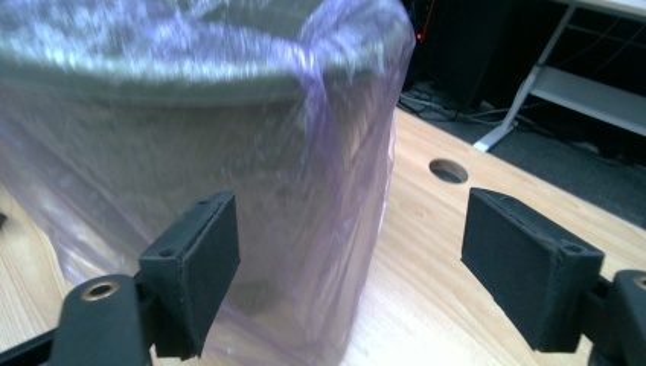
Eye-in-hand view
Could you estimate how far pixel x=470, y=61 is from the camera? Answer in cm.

164.2 cm

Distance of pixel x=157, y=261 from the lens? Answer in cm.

6.4 cm

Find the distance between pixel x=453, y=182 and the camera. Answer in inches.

15.7 in

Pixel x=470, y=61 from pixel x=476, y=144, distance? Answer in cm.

41.0 cm

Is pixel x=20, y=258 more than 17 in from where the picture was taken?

nope

